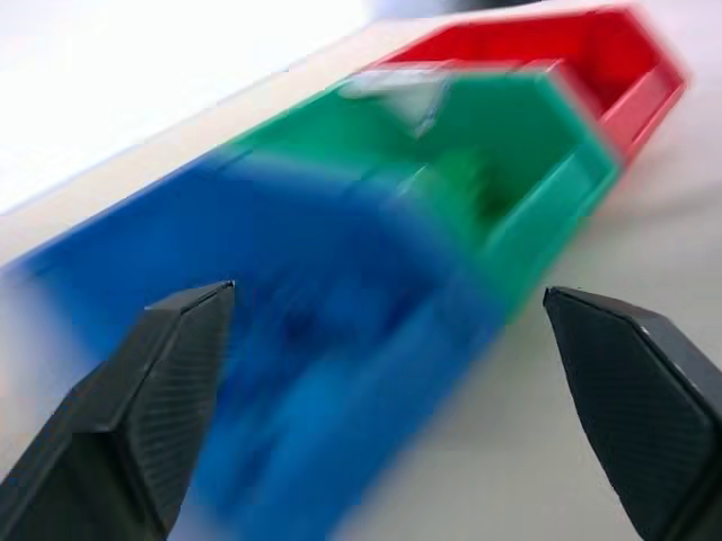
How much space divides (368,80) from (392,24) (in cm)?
62.3

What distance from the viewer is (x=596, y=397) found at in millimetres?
81

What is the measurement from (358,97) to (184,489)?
0.847ft

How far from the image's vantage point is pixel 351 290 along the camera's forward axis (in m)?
0.19

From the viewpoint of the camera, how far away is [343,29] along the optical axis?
2.447ft

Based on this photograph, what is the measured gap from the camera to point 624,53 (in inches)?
11.76

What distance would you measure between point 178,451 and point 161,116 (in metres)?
0.61

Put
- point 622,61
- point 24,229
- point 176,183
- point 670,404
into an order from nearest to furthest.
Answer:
point 670,404 → point 176,183 → point 622,61 → point 24,229

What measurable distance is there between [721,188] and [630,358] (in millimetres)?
221

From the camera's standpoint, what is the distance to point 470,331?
15.0cm

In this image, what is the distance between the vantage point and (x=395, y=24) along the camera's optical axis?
816 mm

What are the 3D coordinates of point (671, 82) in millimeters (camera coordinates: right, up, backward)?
(198, 121, -280)

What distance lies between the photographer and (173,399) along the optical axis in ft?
0.22

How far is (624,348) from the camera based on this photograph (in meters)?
0.07

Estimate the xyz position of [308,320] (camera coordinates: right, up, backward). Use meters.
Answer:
(-0.024, -0.022, -0.206)

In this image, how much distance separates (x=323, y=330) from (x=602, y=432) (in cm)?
13.3

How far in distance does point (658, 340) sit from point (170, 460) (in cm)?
7.6

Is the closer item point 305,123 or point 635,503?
point 635,503

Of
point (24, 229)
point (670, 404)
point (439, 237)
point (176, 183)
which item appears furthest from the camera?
point (24, 229)

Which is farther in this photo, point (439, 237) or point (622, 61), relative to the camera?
point (622, 61)

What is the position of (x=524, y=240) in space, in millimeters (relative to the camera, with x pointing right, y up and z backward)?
(65, 13, -177)

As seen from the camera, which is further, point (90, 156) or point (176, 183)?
point (90, 156)

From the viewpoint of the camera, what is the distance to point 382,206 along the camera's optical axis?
15.3 centimetres
